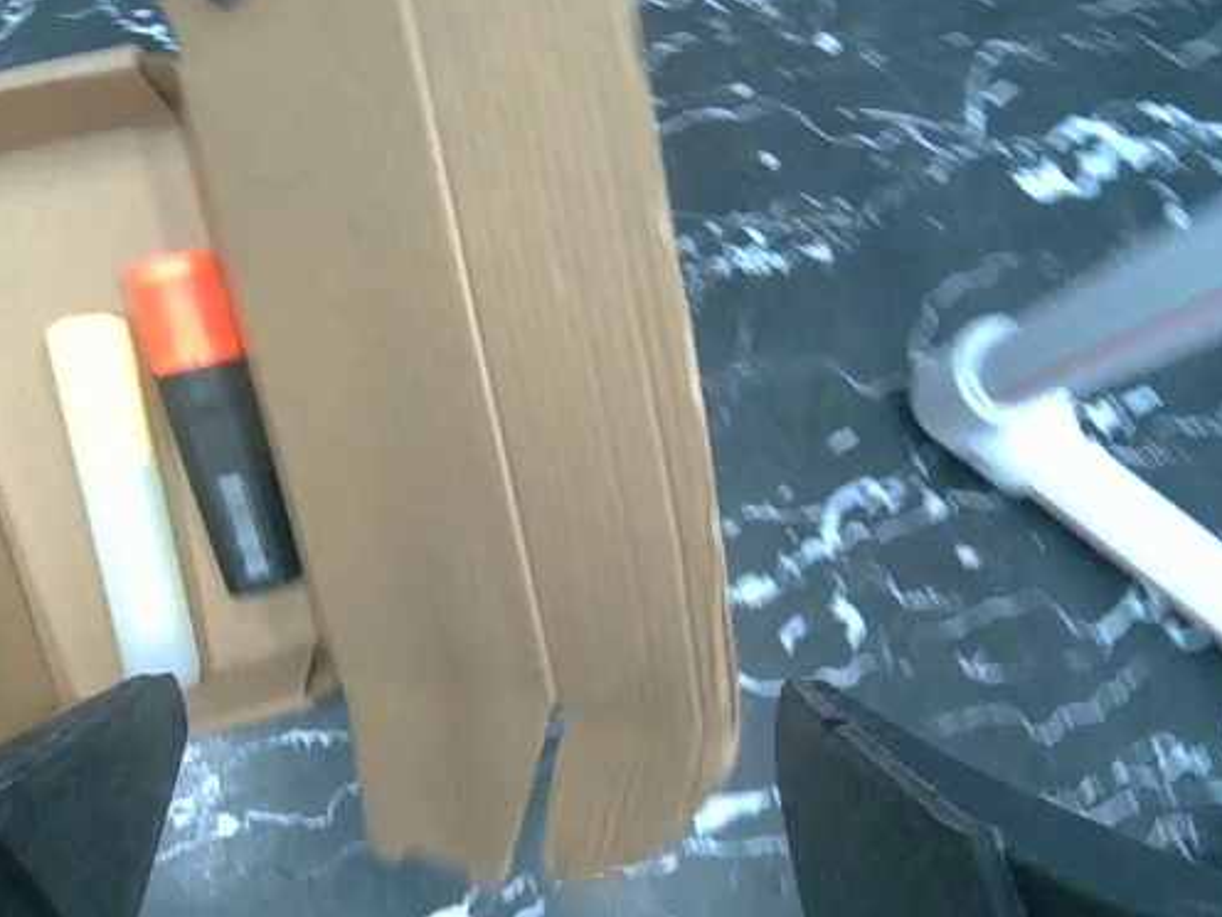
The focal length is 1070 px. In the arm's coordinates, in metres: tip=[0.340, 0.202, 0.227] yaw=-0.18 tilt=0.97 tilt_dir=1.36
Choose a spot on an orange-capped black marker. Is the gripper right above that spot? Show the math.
Orange-capped black marker: pixel (188, 331)
Going straight down, the gripper lands at: (466, 692)
Offset right in the picture ≈ -0.083 m
Offset up in the picture ≈ 0.108 m
Picture right, in the arm's axes = (cos(yaw), sin(yaw)) = (cos(-0.18), sin(-0.18)) = (0.984, -0.179)
Picture up, in the arm's axes = (-sin(yaw), cos(yaw)) = (0.179, 0.984)
Move = offset right · picture right + offset up · picture up = -0.083 · (0.984, -0.179) + 0.108 · (0.179, 0.984) = (-0.062, 0.121) m
Goal = tip + move = (0.340, 0.202) + (-0.062, 0.121) = (0.278, 0.323) m
Length of the move = √((-0.062)² + 0.121²) = 0.136 m
Lined up (within 0.02 m)? 0.136 ≥ 0.02, so no
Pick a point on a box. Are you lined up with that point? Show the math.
Box: pixel (397, 139)
Going straight down, the gripper lands at: (466, 692)
Offset right in the picture ≈ -0.014 m
Offset up in the picture ≈ 0.109 m
Picture right, in the arm's axes = (cos(yaw), sin(yaw)) = (cos(-0.18), sin(-0.18)) = (0.984, -0.179)
Picture up, in the arm's axes = (-sin(yaw), cos(yaw)) = (0.179, 0.984)
Move = offset right · picture right + offset up · picture up = -0.014 · (0.984, -0.179) + 0.109 · (0.179, 0.984) = (0.006, 0.110) m
Goal = tip + move = (0.340, 0.202) + (0.006, 0.110) = (0.346, 0.312) m
Length of the move = √(0.006² + 0.110²) = 0.110 m
Lined up (within 0.02 m)? 0.110 ≥ 0.02, so no
